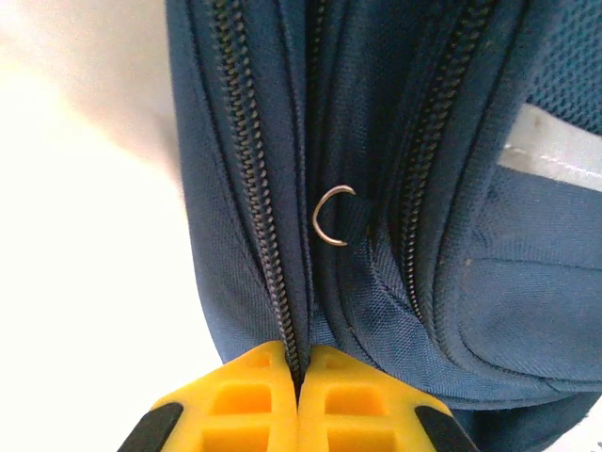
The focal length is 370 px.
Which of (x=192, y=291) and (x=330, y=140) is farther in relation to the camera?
(x=192, y=291)

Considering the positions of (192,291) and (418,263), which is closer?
(418,263)

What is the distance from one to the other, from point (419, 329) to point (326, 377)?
0.155 feet

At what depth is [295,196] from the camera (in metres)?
0.081

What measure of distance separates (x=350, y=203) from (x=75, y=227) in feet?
0.277

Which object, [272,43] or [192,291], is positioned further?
[192,291]

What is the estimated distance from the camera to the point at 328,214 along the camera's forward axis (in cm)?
9.8

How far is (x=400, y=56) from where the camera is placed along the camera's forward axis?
83mm

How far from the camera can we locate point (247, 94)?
0.070 m

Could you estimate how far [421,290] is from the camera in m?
0.100

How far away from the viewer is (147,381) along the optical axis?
15.2cm

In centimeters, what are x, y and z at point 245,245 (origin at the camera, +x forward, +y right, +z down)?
(9.6, -1.3, 0.4)

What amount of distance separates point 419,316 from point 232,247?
5.7 centimetres

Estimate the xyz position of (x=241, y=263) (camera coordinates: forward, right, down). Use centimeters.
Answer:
(10.1, -1.5, 0.9)

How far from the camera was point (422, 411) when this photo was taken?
62 mm

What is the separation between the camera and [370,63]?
0.274 ft
